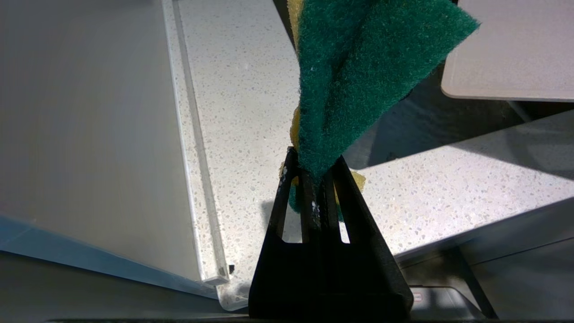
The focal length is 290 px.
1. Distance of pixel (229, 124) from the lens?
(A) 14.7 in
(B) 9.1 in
A
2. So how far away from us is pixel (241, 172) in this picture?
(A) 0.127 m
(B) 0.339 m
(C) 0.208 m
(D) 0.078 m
B
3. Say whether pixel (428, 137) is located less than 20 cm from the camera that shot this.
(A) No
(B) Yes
A
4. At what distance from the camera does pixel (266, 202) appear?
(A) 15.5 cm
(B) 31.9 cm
B
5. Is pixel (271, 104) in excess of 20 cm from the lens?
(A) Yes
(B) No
A
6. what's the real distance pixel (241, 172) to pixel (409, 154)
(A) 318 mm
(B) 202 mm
B
